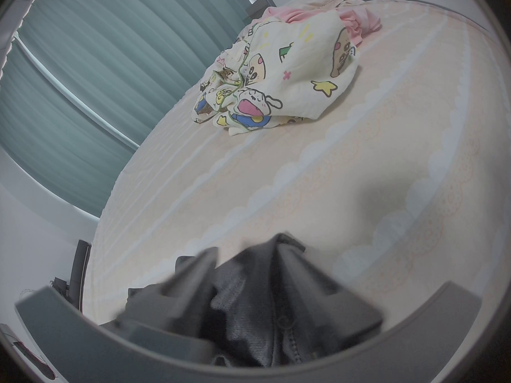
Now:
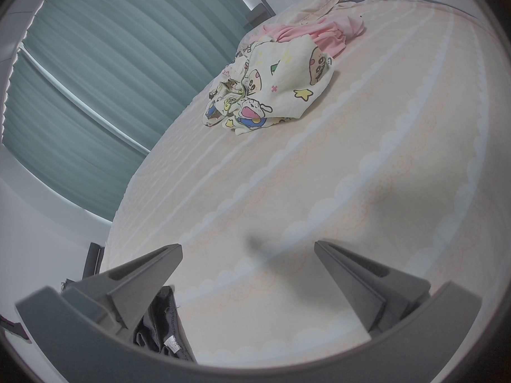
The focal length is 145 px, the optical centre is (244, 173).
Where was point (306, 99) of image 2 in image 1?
[328, 95]
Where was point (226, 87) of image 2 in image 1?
[221, 77]
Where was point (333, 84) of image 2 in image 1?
[355, 80]
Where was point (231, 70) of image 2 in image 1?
[227, 57]
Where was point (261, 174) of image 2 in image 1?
[264, 195]
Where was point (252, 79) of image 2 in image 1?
[254, 66]
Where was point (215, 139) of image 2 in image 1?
[205, 139]
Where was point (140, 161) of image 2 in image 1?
[129, 157]
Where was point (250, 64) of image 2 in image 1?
[251, 49]
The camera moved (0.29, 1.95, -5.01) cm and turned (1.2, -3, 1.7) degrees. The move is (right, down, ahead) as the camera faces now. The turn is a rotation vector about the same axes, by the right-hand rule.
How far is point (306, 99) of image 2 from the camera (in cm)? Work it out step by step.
Match in image 1: (328, 95)
Lens distortion: too large to triangulate
Depth ≈ 15.3 cm
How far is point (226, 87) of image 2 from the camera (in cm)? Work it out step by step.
Match in image 1: (221, 77)
Lens distortion: too large to triangulate
Depth ≈ 29.3 cm
